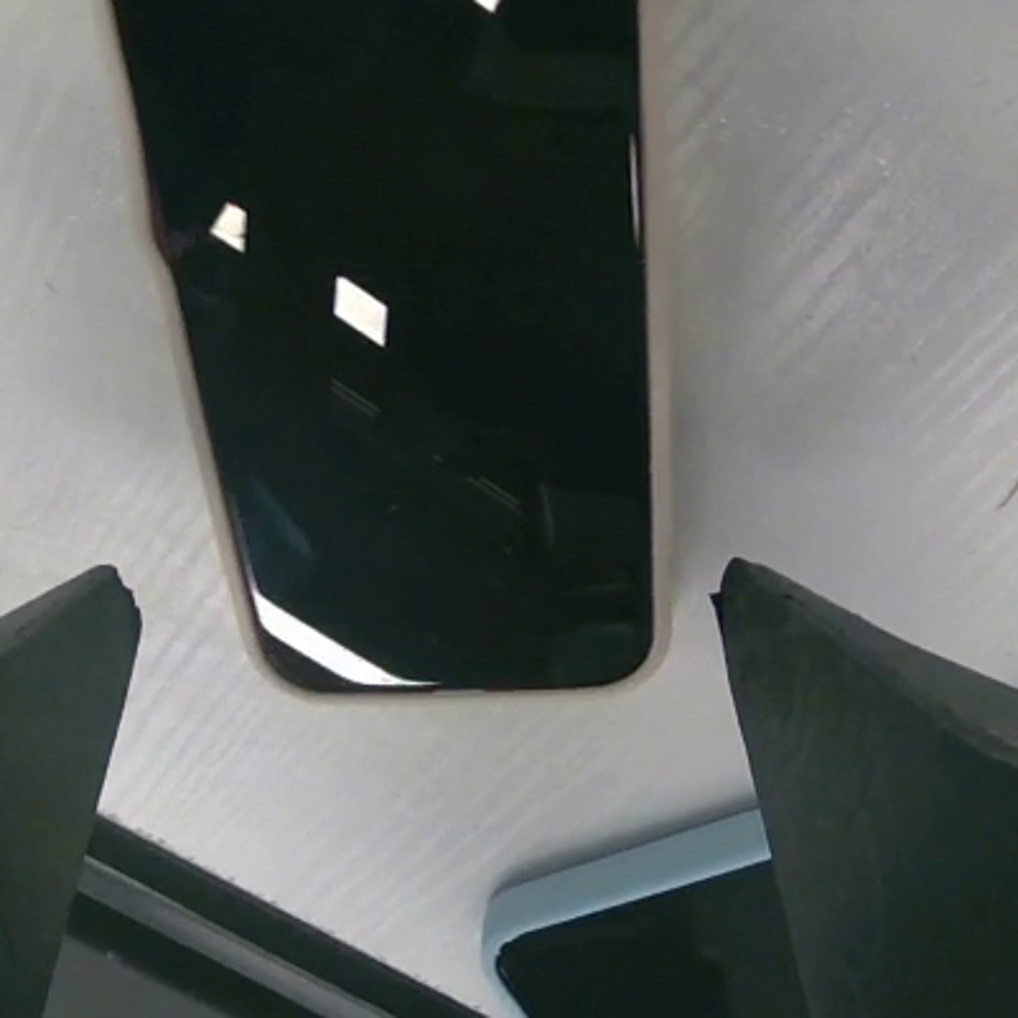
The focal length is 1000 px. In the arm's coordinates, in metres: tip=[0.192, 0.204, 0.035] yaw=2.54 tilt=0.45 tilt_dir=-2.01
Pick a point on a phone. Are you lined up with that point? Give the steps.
Phone: at (650, 950)
Spot straight below the gripper: (435, 531)
Error right in the image ~ 0.044 m
Error up in the image ~ -0.097 m
Image right, in the arm's axes = (cos(yaw), sin(yaw)) = (cos(2.54), sin(2.54)) = (-0.824, 0.566)
Image up, in the arm's axes = (-sin(yaw), cos(yaw)) = (-0.566, -0.824)
Move = error right * image right + error up * image up = 0.044 * (-0.824, 0.566) + (-0.097) * (-0.566, -0.824) = (0.019, 0.105) m
Goal = tip + move = (0.192, 0.204) + (0.019, 0.105) = (0.211, 0.309) m
Distance to move = sqrt(0.019**2 + 0.105**2) = 0.107 m
Lined up (within 0.02 m)? 0.107 >= 0.02, so no
